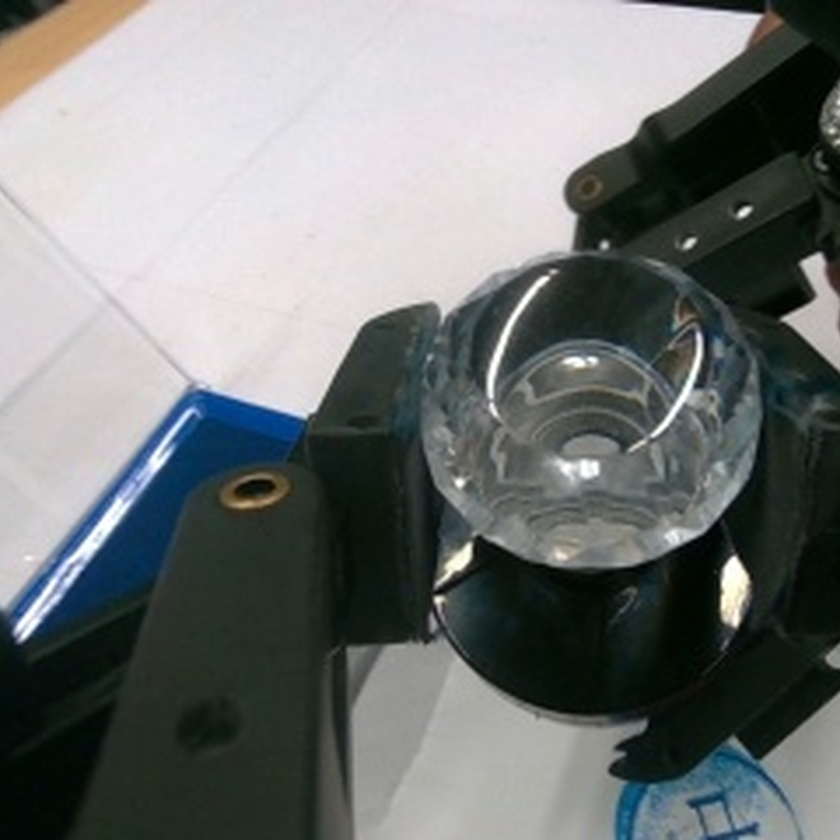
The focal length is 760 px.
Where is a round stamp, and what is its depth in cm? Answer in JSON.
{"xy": [726, 803], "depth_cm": 17.6}
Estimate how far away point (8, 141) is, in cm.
36.1
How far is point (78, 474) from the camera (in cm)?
24.1
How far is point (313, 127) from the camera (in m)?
0.36
